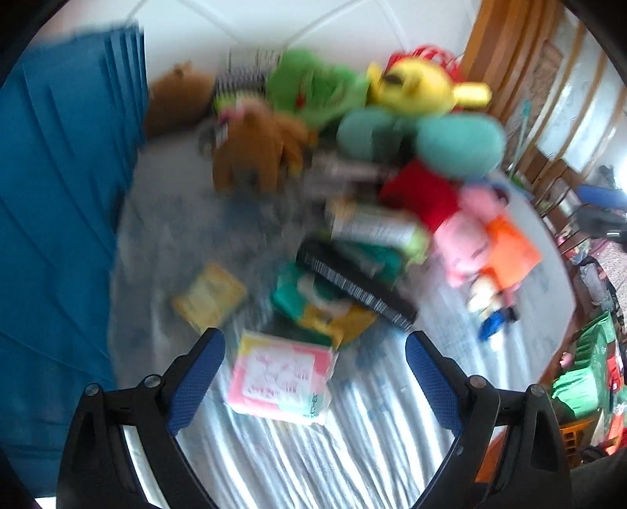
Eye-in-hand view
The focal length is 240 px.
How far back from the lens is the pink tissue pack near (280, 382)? About 18.3 centimeters.
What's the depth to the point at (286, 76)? About 34.1 centimeters.
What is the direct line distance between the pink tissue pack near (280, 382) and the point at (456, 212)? About 30.3 centimeters.
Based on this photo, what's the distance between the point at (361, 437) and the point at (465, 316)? About 22.1 centimeters.
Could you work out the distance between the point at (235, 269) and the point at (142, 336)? About 14.2 centimeters.
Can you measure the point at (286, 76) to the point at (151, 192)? About 31.8 centimeters.
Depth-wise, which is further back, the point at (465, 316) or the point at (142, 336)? The point at (465, 316).
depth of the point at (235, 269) About 28.2 centimeters.
